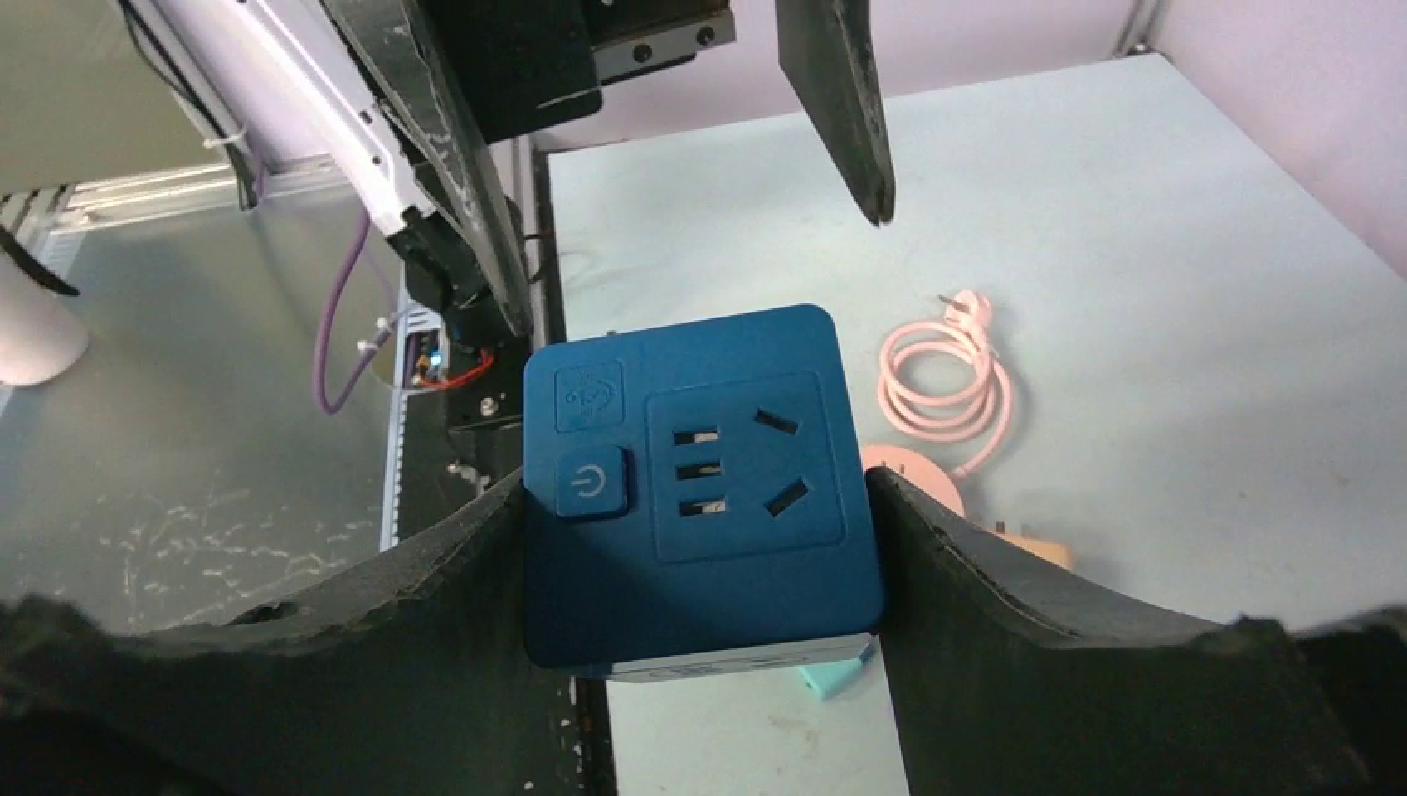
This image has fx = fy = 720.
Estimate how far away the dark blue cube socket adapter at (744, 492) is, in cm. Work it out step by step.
True size ≈ 5.6 cm
Endpoints: (528, 524), (862, 476)
Size in pixels = √((862 - 528)² + (524 - 476)²) = 337 px
Distance from the camera = focal length × true size / size in pixels = 720 × 5.6 / 337 = 12.0 cm
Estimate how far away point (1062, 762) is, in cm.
6.8
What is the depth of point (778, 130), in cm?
76.4
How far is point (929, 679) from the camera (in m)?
0.109
